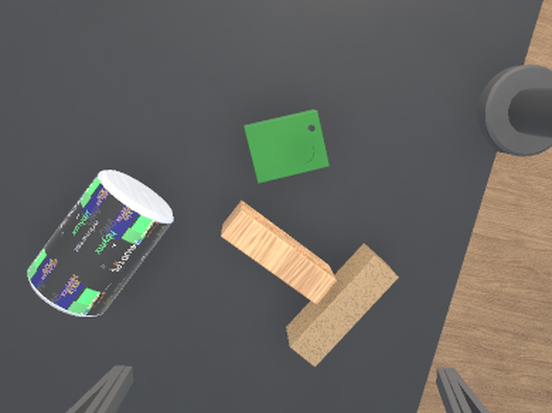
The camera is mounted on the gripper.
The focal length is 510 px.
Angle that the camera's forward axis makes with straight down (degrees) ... 13°
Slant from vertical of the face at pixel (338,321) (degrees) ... 90°
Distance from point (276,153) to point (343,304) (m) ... 0.16 meters
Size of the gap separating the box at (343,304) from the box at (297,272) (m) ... 0.01 meters
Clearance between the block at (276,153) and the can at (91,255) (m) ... 0.08 meters
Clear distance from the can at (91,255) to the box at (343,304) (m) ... 0.16 meters
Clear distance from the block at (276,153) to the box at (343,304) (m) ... 0.09 meters
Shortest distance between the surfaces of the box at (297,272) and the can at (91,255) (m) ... 0.04 meters
